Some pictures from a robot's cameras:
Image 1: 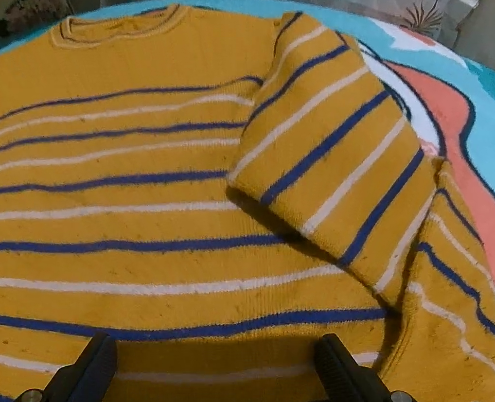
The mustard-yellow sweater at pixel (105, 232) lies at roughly 133 millimetres from the camera.
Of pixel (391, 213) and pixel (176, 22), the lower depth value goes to pixel (391, 213).
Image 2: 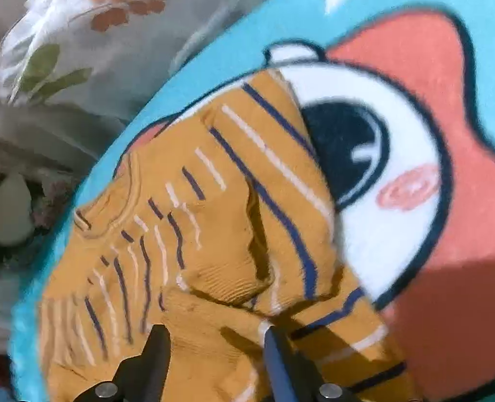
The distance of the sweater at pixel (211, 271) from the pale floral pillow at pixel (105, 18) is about 260 millimetres.
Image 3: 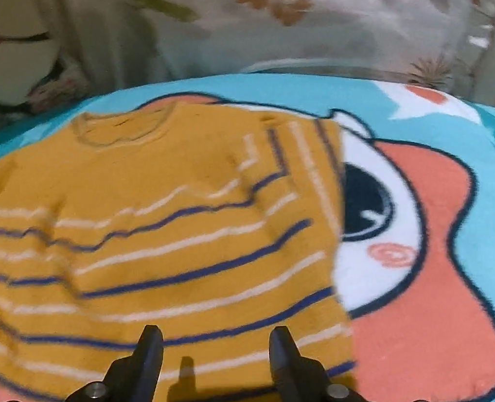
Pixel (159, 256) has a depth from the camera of 184 millimetres.
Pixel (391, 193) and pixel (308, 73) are 202 millimetres apart.
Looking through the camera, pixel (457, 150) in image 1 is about 202 millimetres away.
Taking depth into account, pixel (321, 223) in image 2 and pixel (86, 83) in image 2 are 302 millimetres apart.
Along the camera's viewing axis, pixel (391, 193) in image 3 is 235 millimetres out.
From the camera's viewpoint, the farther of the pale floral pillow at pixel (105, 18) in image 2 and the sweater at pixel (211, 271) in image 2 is the pale floral pillow.
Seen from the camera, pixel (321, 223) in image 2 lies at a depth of 151 millimetres.
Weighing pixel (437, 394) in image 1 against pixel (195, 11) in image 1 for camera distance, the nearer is pixel (437, 394) in image 1.
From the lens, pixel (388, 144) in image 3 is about 274 millimetres away.
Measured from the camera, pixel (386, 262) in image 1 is 126 millimetres away.
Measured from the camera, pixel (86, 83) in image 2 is 293 millimetres away.
